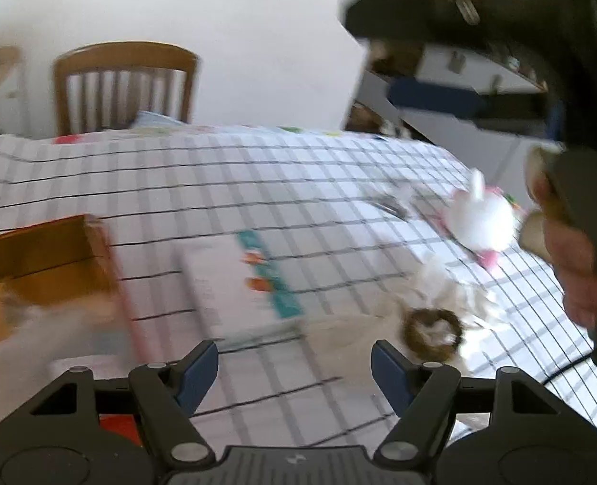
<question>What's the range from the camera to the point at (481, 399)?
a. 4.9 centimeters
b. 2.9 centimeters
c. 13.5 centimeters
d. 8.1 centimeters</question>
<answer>d</answer>
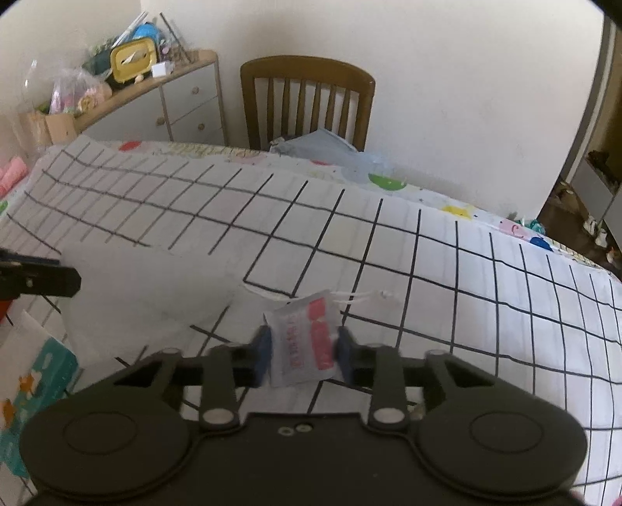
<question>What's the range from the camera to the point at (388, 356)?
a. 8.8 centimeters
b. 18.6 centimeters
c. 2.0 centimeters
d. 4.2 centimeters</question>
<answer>a</answer>
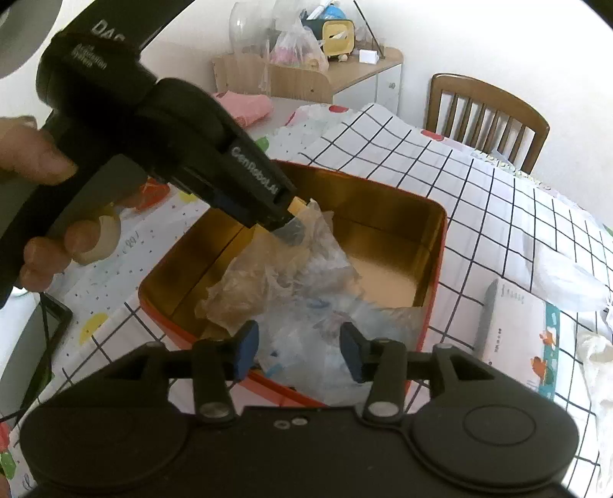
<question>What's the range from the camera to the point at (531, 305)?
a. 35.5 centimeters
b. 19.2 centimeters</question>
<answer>b</answer>
